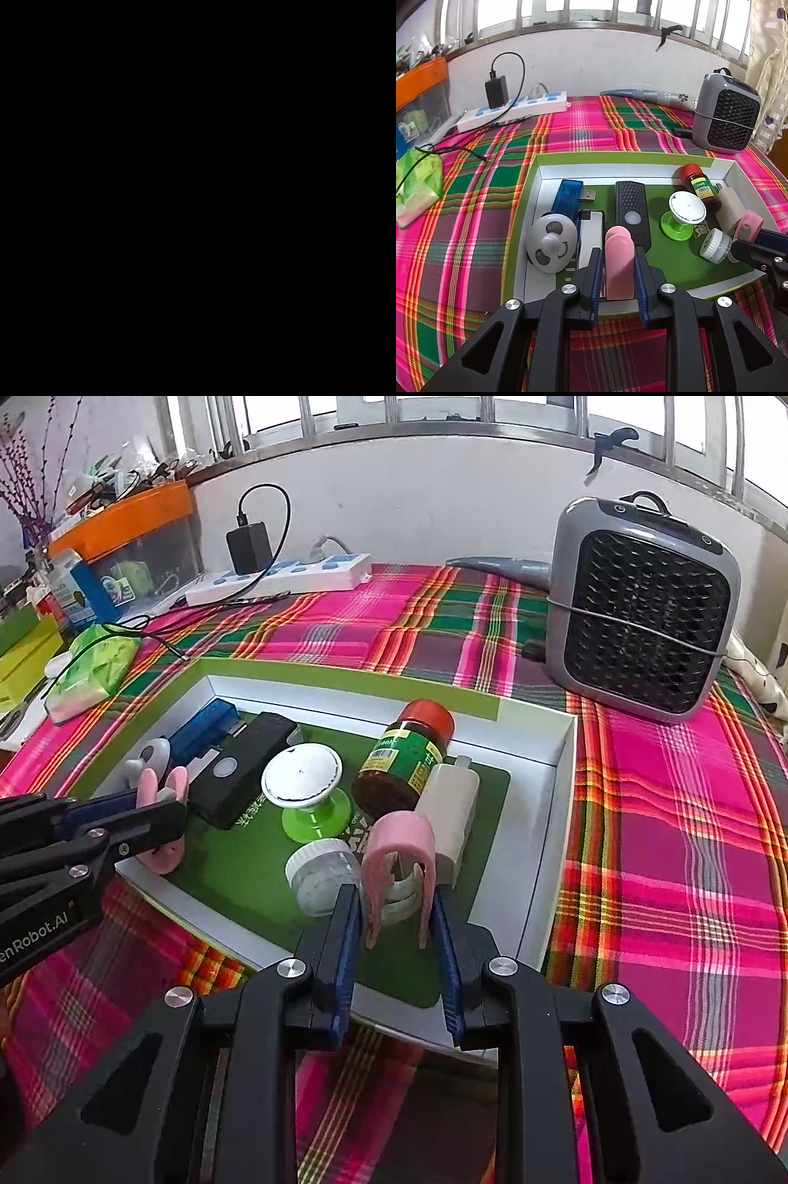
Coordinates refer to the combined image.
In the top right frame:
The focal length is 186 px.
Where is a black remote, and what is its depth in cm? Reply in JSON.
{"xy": [633, 211], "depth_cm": 15.0}
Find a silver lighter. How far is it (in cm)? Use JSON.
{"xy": [590, 238], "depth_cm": 14.4}
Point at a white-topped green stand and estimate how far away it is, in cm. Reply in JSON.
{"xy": [685, 211], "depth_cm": 14.2}
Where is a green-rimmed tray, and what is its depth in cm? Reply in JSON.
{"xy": [532, 193], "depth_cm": 16.0}
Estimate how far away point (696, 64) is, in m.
0.480
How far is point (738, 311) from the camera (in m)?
0.054
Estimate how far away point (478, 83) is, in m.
0.356
